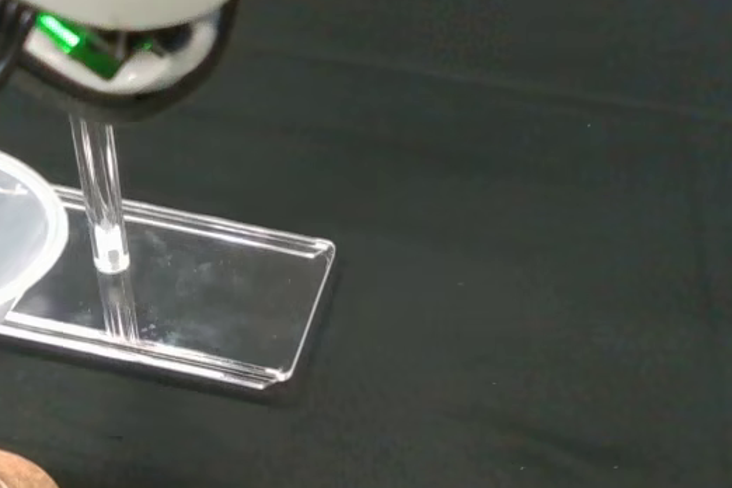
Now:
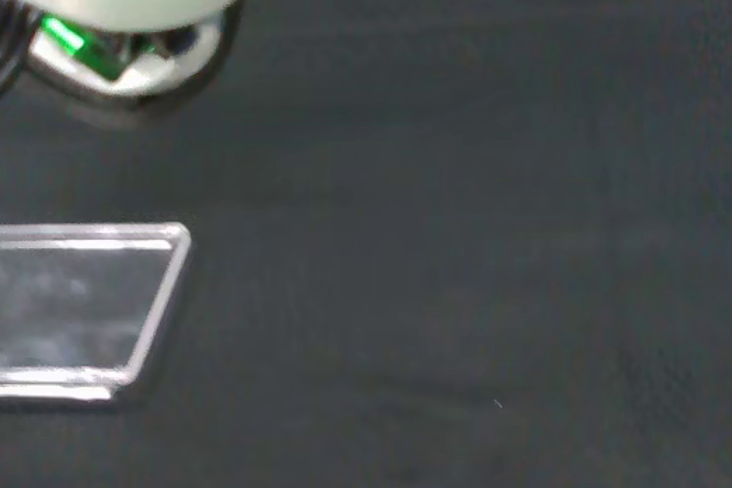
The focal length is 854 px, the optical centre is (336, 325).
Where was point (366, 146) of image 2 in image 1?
[500, 200]
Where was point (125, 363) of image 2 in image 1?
[280, 361]
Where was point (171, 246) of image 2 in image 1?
[321, 258]
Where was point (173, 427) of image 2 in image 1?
[324, 429]
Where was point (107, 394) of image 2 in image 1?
[261, 386]
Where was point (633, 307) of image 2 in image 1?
out of view
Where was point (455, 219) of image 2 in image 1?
[580, 288]
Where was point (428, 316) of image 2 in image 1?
[555, 374]
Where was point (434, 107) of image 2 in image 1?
[562, 175]
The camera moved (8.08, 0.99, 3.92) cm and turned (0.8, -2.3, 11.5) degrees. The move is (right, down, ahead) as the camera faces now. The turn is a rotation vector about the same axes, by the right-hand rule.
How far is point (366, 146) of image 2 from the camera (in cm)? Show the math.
Same point in image 1: (500, 200)
Lens distortion: small
Corrected for the turn = (500, 200) rotated by (-0.8, 2.3, -11.5) degrees = (508, 177)
Parallax in x = 508 − 366 = 142 px
Pixels from centre = 508 − 336 = 172 px
Depth = (focal length × move right − pixels from centre × move ahead) ÷ parallax = (854 × 8.08 − 172 × 3.92) ÷ 142 = (6900.32 − 674.24) ÷ 142 = 6226.08 ÷ 142 = 43.8 cm
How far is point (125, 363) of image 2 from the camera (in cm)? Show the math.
Same point in image 1: (280, 361)
Lens distortion: small
Corrected for the turn = (280, 361) rotated by (-0.8, 2.3, -11.5) degrees = (324, 380)
Parallax in x = 324 − 125 = 199 px
Pixels from centre = 324 − 336 = -12 px
Depth = (focal length × move right − pixels from centre × move ahead) ÷ parallax = (854 × 8.08 − (-12) × 3.92) ÷ 199 = (6900.32 − (-47.04)) ÷ 199 = 6947.36 ÷ 199 = 34.9 cm
